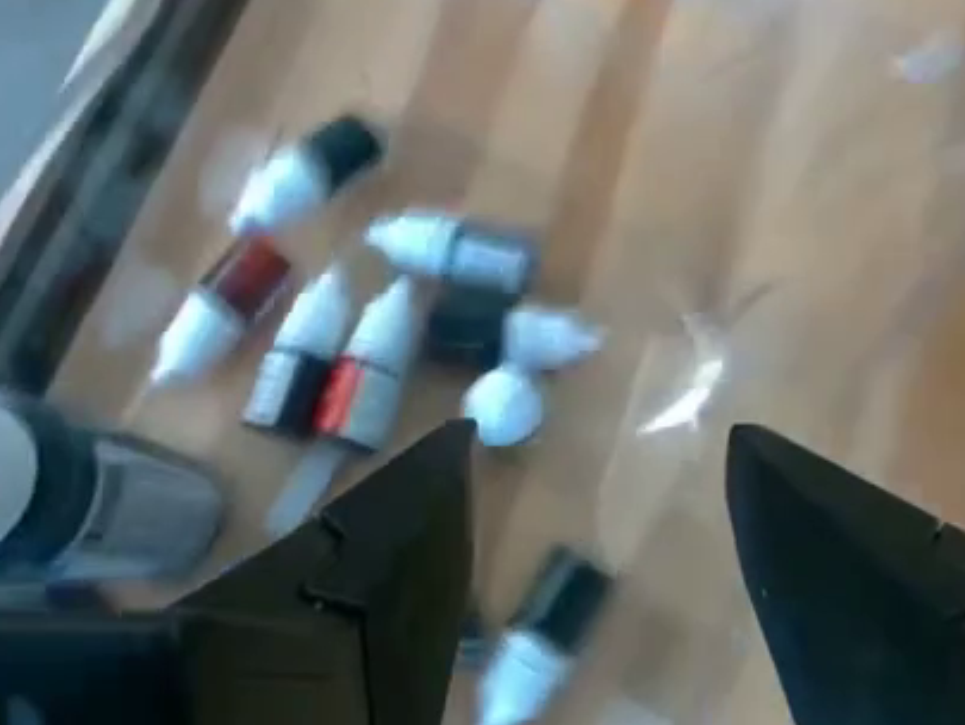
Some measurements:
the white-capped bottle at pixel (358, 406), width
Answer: 1.7 cm.
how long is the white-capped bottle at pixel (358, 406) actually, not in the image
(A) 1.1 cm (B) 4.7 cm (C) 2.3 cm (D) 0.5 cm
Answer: B
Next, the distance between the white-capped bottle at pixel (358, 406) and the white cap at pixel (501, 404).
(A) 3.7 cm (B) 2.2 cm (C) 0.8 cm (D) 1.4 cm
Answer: A
